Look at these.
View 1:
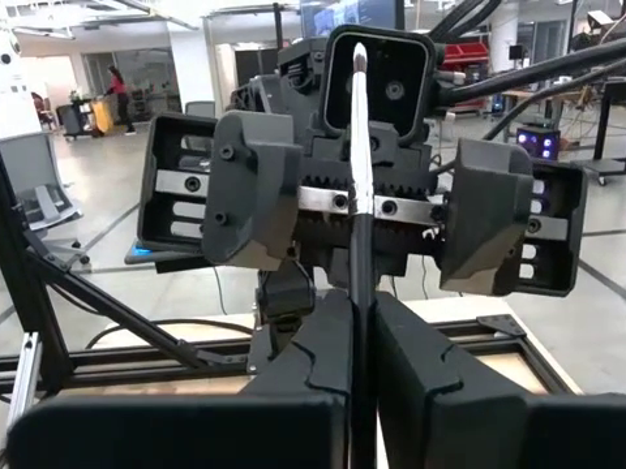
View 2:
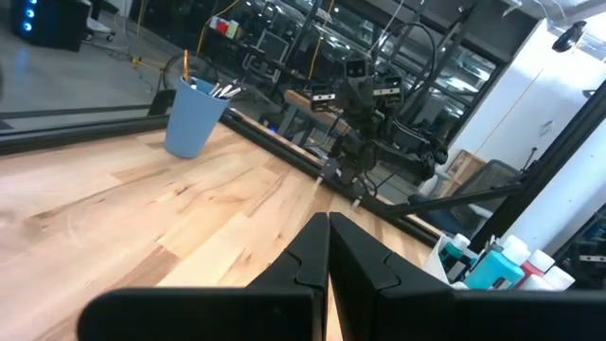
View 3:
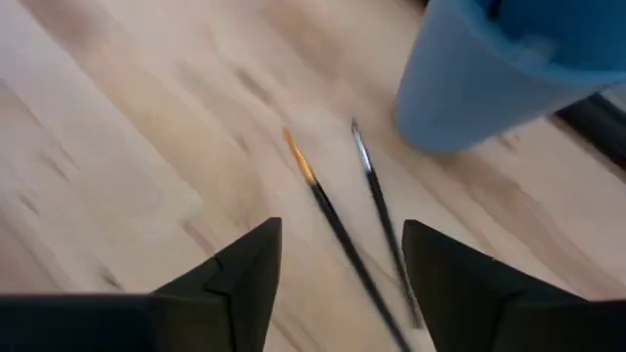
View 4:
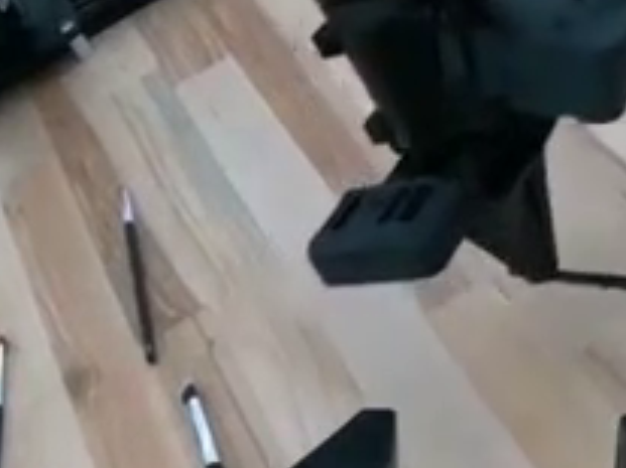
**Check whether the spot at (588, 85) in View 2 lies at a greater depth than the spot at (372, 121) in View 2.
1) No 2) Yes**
2

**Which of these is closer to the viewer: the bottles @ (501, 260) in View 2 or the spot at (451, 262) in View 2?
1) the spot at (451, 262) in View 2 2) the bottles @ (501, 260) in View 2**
2

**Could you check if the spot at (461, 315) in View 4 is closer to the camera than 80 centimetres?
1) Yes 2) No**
1

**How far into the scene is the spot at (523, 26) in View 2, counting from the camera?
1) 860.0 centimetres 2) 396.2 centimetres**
2

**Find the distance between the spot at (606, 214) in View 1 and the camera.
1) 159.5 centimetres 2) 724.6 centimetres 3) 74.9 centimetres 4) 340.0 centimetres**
4

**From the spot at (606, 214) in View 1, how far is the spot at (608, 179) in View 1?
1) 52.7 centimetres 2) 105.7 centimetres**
2

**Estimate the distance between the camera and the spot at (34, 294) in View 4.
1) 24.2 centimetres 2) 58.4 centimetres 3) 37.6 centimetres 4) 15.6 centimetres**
2

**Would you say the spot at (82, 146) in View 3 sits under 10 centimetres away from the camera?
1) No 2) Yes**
1

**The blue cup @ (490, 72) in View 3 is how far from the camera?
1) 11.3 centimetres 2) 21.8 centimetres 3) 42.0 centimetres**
1

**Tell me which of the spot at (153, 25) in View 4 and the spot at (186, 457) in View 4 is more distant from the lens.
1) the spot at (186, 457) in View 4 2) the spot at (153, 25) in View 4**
2

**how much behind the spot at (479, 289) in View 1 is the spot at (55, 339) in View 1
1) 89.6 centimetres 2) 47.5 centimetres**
2

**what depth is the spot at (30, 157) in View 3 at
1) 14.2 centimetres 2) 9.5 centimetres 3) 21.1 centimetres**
3

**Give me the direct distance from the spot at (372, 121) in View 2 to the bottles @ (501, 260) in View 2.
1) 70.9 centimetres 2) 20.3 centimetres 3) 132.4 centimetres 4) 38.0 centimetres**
4

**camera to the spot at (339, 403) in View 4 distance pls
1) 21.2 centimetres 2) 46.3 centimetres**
2

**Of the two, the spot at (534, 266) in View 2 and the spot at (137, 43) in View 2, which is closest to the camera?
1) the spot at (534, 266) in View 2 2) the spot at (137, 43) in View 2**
1

